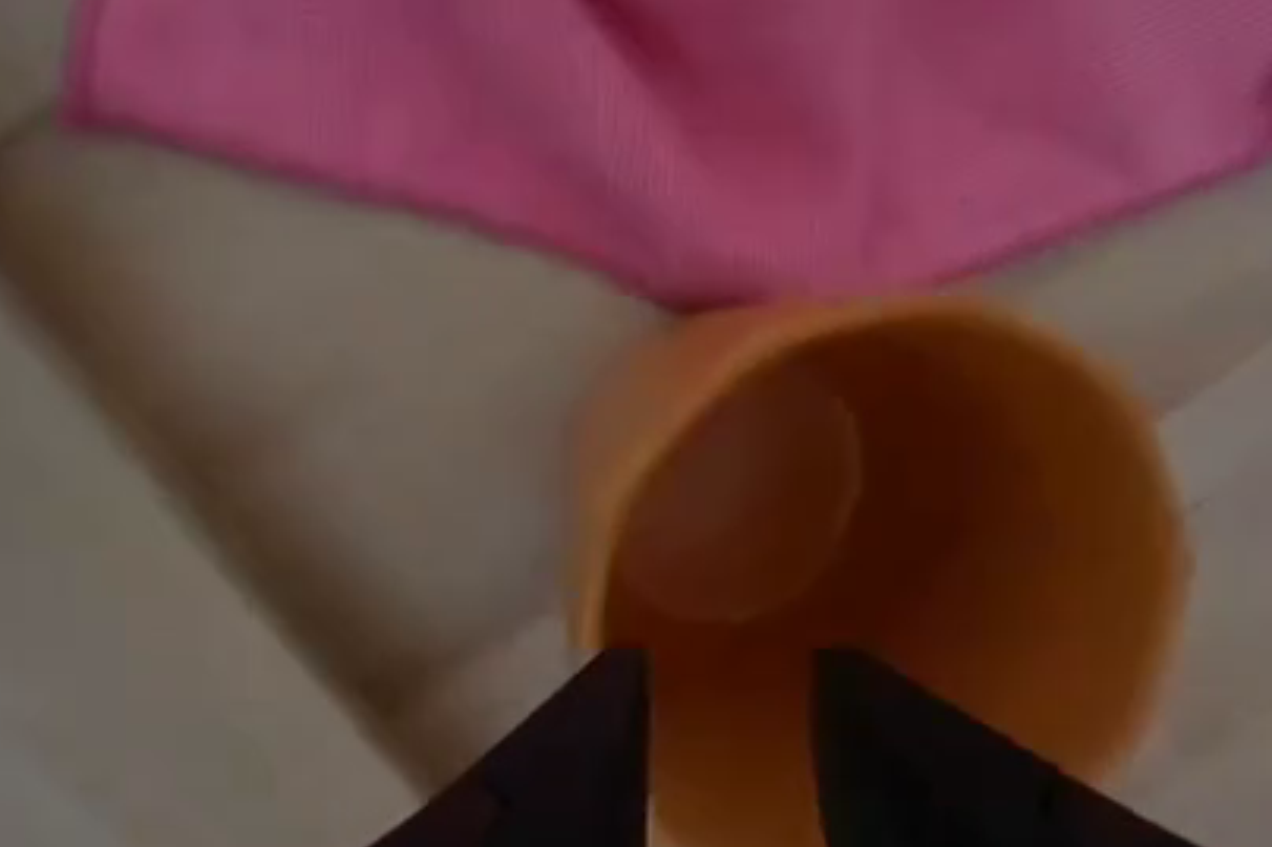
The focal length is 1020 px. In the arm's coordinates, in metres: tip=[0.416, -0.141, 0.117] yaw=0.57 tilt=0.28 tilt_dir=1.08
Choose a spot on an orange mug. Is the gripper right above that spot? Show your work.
Orange mug: pixel (886, 587)
Spot straight below the gripper: (549, 493)
Error right in the picture ≈ 0.064 m
Error up in the picture ≈ -0.016 m
Picture right, in the arm's axes = (cos(yaw), sin(yaw)) = (cos(0.57), sin(0.57)) = (0.842, 0.540)
Picture up, in the arm's axes = (-sin(yaw), cos(yaw)) = (-0.540, 0.842)
Move = error right * picture right + error up * picture up = 0.064 * (0.842, 0.540) + (-0.016) * (-0.540, 0.842) = (0.063, 0.021) m
New position = tip + move = (0.416, -0.141) + (0.063, 0.021) = (0.479, -0.120) m
Distance to move = sqrt(0.063^2 + 0.021^2) = 0.066 m
Lined up (within 0.02 m)? 0.066 >= 0.02, so no
